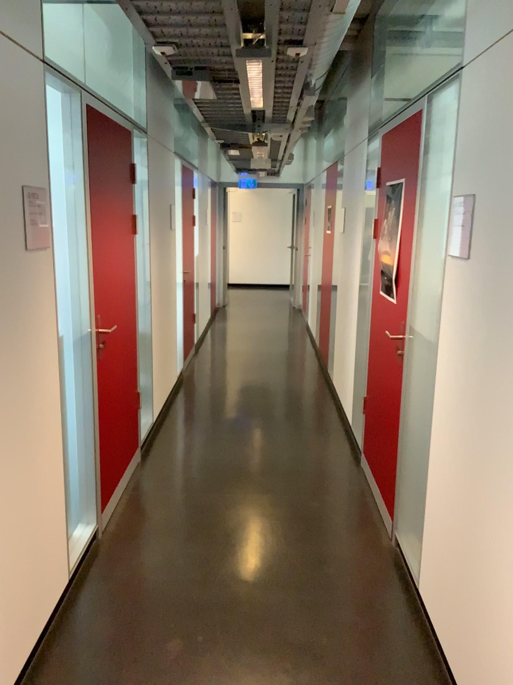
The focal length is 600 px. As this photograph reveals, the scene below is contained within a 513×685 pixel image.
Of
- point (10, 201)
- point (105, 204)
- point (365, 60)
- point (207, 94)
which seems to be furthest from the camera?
point (365, 60)

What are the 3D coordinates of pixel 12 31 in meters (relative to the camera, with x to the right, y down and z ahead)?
(-0.78, -0.99, 1.93)

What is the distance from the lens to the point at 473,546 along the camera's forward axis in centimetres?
191

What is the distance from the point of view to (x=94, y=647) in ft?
7.56

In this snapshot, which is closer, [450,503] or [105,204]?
[450,503]

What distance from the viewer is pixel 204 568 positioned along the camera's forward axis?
2819 millimetres

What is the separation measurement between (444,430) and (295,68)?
1864mm

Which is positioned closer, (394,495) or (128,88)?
(394,495)

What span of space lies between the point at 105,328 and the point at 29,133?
121 centimetres

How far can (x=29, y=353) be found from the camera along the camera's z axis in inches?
81.5

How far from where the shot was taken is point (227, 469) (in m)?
3.92

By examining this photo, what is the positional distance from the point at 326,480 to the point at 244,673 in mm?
1698

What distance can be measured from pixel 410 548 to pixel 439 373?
971 mm

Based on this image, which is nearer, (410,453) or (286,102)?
(410,453)

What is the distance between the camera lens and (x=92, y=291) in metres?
2.83

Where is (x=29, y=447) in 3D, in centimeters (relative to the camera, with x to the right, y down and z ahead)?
(-78, 36, 208)

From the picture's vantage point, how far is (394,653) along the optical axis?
2.30 metres

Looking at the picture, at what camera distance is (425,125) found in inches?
111

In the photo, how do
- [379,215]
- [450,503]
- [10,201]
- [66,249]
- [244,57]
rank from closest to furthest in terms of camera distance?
1. [10,201]
2. [450,503]
3. [66,249]
4. [244,57]
5. [379,215]

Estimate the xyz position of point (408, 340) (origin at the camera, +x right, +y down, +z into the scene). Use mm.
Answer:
(742, -13, 2957)

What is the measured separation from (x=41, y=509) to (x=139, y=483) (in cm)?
153

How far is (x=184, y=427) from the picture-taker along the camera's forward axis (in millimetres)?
4642

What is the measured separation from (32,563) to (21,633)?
0.76 ft
